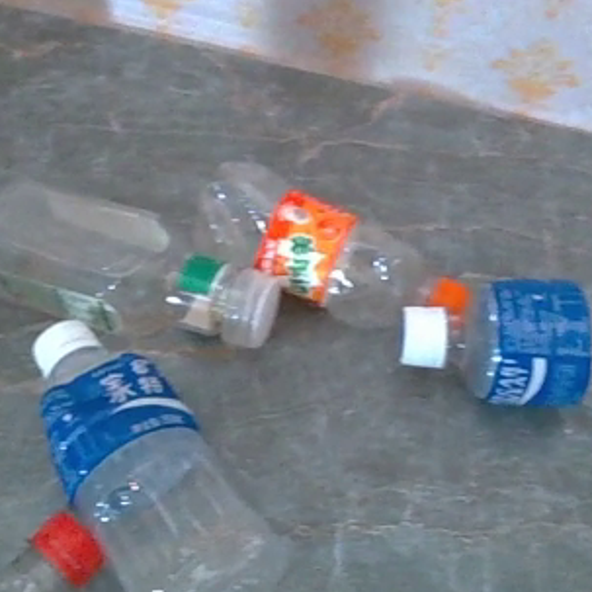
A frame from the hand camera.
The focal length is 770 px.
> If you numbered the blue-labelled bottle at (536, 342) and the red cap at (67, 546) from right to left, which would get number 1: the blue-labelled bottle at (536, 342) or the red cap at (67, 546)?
The blue-labelled bottle.
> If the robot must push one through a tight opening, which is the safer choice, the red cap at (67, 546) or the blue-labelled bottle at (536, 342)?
The red cap.
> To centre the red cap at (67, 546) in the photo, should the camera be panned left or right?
Left.
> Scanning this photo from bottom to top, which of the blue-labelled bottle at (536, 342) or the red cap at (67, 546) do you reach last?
The blue-labelled bottle.
